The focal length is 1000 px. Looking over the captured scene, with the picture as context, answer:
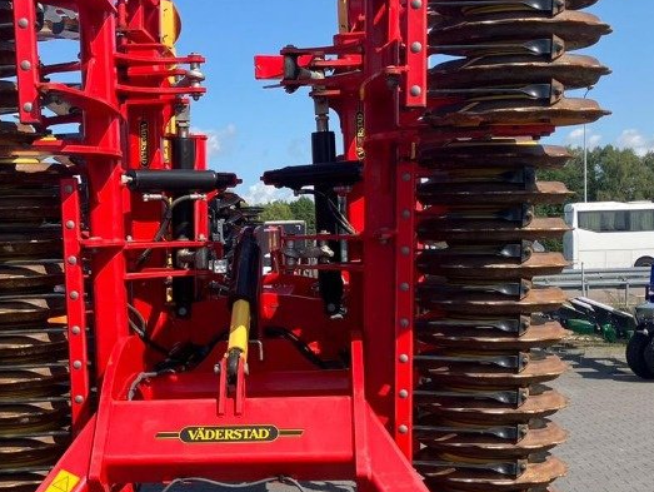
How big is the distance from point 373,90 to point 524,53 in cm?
81

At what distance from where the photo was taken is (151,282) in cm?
554

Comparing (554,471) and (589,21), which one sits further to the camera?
(554,471)

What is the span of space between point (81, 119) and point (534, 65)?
2.05m

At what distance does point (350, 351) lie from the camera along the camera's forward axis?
4.68 meters

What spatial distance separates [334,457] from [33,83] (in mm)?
1819

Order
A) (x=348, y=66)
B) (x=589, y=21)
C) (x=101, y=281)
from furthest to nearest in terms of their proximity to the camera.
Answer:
(x=348, y=66), (x=101, y=281), (x=589, y=21)

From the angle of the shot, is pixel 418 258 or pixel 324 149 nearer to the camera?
pixel 418 258

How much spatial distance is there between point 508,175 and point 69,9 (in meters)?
2.10

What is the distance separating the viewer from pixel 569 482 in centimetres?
825

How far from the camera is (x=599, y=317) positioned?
58.5 feet

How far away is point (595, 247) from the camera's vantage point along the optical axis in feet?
133

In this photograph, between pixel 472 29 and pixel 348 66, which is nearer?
pixel 472 29

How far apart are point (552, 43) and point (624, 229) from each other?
3879cm

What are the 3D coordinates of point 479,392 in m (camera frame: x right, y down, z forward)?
(0.68, 0.65, 4.50)

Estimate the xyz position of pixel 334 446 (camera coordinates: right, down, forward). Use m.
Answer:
(0.03, 0.77, 3.85)

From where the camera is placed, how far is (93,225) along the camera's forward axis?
4.46 metres

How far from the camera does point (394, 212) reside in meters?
4.42

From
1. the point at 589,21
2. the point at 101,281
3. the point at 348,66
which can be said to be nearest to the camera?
the point at 589,21

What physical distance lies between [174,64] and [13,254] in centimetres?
200

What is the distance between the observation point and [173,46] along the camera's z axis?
7080 millimetres

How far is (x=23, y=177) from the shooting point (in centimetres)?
456

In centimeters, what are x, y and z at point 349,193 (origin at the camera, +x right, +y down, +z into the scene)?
(13, -31, 620)
